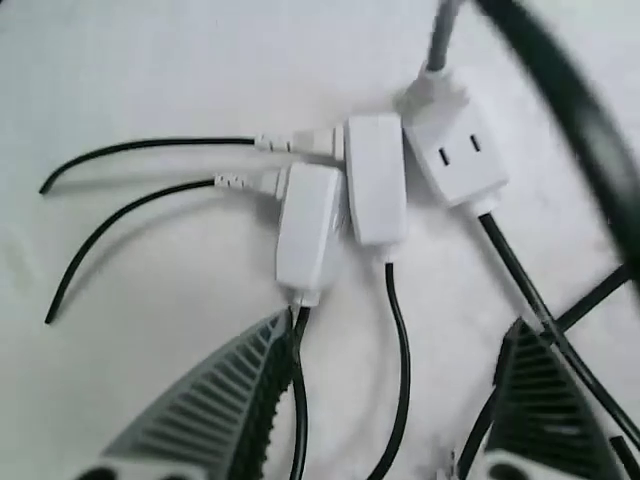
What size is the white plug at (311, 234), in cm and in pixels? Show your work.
Physical size ≈ 5.5 cm
Edge pixels: (301, 305), (321, 166)
Apparent size = sqrt((321 - 301)^2 + (305 - 166)^2) = 140 px
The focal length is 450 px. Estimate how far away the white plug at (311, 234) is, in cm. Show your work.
Distance from the camera = focal length * physical size / apparent size = 450 * 5.5 / 140 = 17.7 cm
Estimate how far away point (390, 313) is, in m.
0.195
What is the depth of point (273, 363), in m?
0.104
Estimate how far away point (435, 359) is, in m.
0.192
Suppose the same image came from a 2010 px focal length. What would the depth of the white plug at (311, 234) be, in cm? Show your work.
Distance from the camera = focal length * physical size / apparent size = 2010 * 5.5 / 140 = 79.0 cm
